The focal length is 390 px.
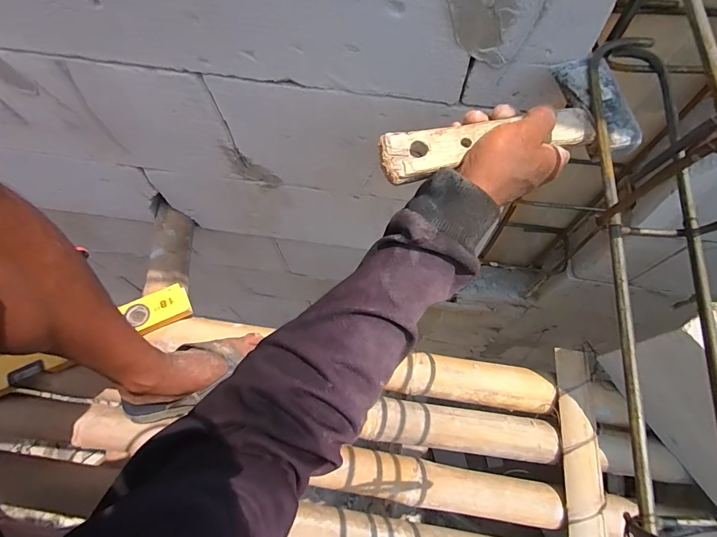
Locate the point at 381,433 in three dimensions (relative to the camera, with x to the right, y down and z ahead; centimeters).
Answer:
(3.4, 24.2, 55.1)

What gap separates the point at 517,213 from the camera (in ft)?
2.488

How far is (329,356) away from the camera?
27.4 centimetres

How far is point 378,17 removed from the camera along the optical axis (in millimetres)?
359

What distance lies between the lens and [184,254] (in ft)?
2.613

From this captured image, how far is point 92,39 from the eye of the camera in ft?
1.456

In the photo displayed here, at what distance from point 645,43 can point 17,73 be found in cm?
70.1

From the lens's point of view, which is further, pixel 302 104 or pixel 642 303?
pixel 642 303

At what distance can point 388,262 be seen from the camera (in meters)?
0.294

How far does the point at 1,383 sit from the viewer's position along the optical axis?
1.885 ft

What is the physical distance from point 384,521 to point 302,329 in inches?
14.91

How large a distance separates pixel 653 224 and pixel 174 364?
2.324ft

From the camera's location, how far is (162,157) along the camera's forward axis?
0.629m

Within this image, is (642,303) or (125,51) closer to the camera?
(125,51)

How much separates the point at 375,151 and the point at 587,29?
0.265m

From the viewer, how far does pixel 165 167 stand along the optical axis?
65.1 centimetres

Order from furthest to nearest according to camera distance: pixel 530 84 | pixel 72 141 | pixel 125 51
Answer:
pixel 72 141 > pixel 125 51 > pixel 530 84

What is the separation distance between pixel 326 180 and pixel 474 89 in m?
0.269

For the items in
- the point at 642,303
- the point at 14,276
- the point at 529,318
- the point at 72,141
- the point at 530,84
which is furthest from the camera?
the point at 529,318

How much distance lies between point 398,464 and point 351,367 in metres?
0.341

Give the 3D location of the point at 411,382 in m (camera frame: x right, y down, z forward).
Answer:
(0.082, 0.175, 0.576)

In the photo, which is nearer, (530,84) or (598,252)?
(530,84)

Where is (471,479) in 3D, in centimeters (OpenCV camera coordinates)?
(16.0, 29.9, 52.4)
